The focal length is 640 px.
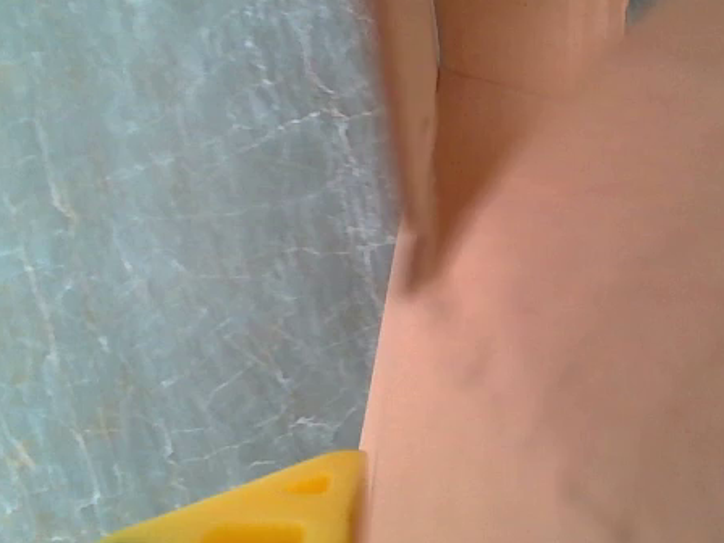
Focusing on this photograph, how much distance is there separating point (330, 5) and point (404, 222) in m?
0.050

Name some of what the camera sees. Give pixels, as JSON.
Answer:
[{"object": "big cardboard panel", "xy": [666, 345]}]

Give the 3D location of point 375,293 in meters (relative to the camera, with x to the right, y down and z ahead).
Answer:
(0.003, 0.005, 0.149)

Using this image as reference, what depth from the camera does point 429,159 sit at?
12.7 centimetres

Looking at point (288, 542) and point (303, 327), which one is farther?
point (303, 327)

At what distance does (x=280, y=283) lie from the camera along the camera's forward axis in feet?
0.555

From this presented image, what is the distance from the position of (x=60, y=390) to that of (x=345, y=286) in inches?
6.59

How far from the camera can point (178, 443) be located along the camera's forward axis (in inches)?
8.61

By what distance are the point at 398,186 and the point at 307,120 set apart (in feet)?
0.096

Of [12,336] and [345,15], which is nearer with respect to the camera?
[345,15]

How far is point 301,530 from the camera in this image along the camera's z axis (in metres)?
0.070

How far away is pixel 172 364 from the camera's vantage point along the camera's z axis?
8.29 inches

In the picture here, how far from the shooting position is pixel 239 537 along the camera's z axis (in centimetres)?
7.4

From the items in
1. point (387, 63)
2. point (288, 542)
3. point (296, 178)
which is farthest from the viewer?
point (296, 178)

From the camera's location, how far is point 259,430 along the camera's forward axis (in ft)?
0.621

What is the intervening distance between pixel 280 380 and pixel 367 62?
0.089 m

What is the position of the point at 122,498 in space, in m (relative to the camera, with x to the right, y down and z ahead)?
(-0.091, 0.087, 0.254)

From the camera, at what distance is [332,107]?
14.5 centimetres
